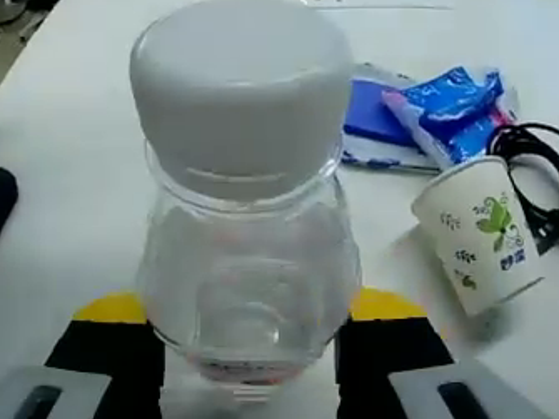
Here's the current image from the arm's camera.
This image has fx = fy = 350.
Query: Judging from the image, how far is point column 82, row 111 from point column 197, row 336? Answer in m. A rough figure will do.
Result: 0.31m
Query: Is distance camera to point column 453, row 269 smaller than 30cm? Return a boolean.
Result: true
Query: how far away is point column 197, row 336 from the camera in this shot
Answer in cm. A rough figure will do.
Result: 8cm
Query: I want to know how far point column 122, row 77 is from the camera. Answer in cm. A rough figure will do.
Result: 34cm
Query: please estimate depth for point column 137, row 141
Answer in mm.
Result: 276mm
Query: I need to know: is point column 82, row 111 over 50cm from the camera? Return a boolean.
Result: false
